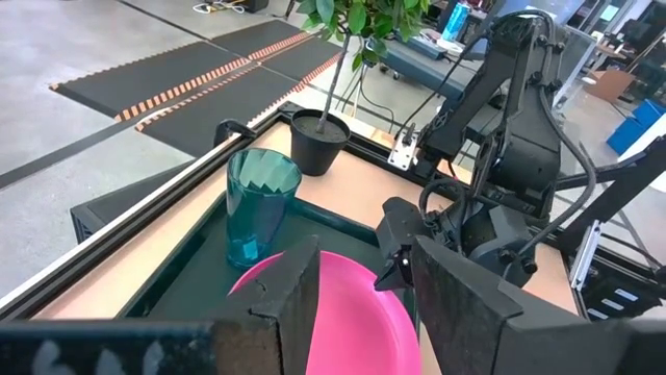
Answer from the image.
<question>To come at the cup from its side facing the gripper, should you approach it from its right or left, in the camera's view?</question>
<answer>right</answer>
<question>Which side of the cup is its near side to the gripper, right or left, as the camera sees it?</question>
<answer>right</answer>
